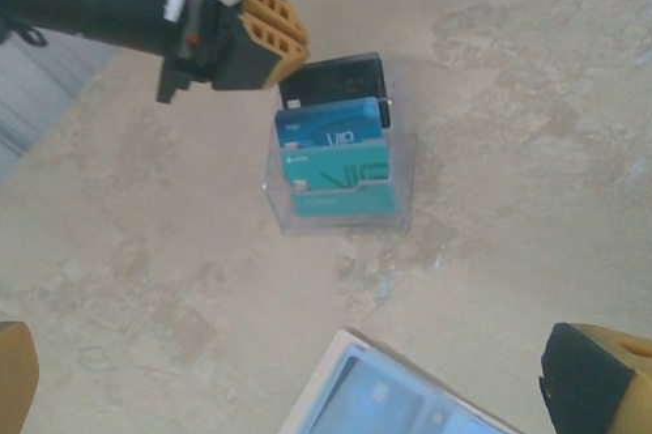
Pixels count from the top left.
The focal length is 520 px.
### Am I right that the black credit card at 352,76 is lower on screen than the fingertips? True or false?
False.

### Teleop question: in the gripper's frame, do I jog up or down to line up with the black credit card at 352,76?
For pointing at the black credit card at 352,76, the required vertical shift in the end effector's frame is down.

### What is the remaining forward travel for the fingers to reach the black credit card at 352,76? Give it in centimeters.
32.1 centimeters more.

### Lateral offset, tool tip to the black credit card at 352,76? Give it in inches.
Roughly 1.8 inches to the right for the black credit card at 352,76.

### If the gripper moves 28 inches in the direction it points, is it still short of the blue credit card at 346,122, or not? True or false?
false

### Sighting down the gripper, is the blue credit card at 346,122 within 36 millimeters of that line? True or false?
false

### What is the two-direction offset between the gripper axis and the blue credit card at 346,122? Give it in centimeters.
To line the gripper up with the blue credit card at 346,122 in its own frame, it should move 4.1 centimeters to the right and 7.8 centimeters down.

